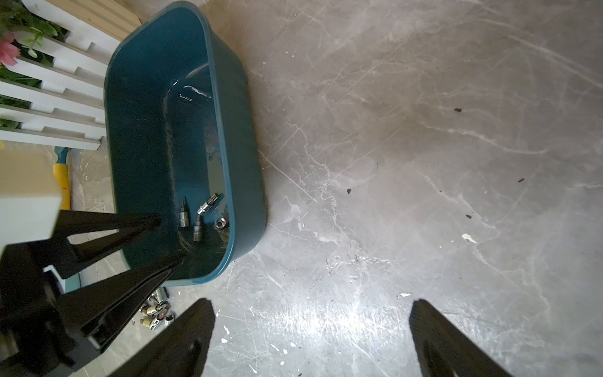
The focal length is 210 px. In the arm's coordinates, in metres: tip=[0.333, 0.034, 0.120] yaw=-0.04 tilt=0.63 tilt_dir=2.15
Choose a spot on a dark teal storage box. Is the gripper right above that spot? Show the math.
Dark teal storage box: at (181, 138)
Spot straight below the gripper: (354, 250)
Gap right in the picture ≈ -0.232 m
Gap up in the picture ≈ 0.120 m
Picture right, in the arm's axes = (cos(yaw), sin(yaw)) = (cos(-0.04), sin(-0.04)) = (0.999, -0.040)
Picture up, in the arm's axes = (-sin(yaw), cos(yaw)) = (0.040, 0.999)
Move = gap right × picture right + gap up × picture up = -0.232 × (0.999, -0.040) + 0.120 × (0.040, 0.999) = (-0.227, 0.129) m
Goal = tip + move = (0.333, 0.034) + (-0.227, 0.129) = (0.106, 0.163) m
Distance to move = √((-0.227)² + 0.129²) = 0.261 m
Lined up (within 0.02 m)? 0.261 ≥ 0.02, so no
